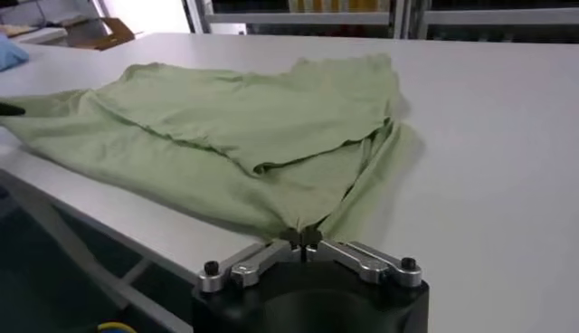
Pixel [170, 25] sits 97.1 inches from the camera.
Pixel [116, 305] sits 41.0 inches from the camera.
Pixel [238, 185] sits 10.9 inches from the camera.
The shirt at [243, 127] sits 14.1 inches from the camera.
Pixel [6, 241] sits 53.1 inches from the camera.
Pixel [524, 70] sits 17.0 inches from the camera.
